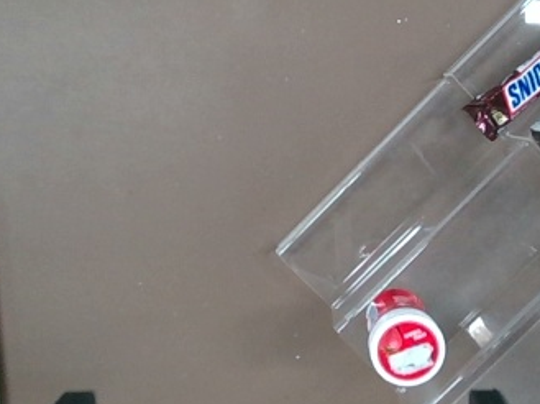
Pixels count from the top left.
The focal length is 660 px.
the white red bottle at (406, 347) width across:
46 millimeters
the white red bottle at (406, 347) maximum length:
68 millimeters
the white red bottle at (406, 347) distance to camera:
412 millimeters
